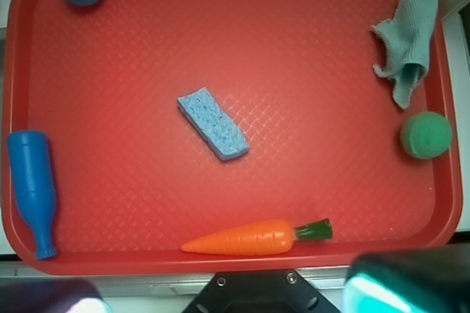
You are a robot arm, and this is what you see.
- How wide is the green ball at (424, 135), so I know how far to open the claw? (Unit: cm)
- roughly 4.2 centimeters
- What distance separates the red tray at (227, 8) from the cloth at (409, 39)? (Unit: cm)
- roughly 16.8 centimeters
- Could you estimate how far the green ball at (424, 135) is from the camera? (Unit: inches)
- roughly 10.5 inches
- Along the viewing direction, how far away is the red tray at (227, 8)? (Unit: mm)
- roughly 299 millimeters
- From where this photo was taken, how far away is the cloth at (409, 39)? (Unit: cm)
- roughly 27.0 centimeters
